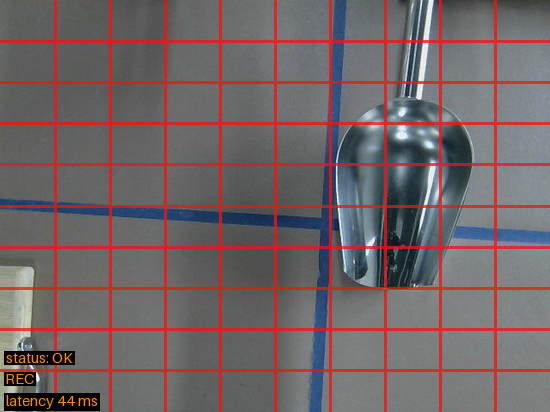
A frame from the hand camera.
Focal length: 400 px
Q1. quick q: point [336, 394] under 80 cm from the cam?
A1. yep

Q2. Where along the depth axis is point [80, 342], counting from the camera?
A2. Roughly 35.1 cm.

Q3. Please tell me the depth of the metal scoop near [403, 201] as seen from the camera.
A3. 30.1 cm from the camera.

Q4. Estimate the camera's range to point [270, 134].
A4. About 34.4 cm.

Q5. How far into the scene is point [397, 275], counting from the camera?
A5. That's 30.8 cm.

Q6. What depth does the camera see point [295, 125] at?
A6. The depth is 34.2 cm.

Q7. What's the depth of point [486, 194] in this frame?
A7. Around 32.2 cm.

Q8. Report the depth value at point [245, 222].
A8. About 34.2 cm from the camera.

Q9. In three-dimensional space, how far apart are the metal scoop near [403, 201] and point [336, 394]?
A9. About 16.7 cm, straight-line.

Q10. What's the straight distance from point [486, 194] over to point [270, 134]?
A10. The distance is about 18.5 cm.

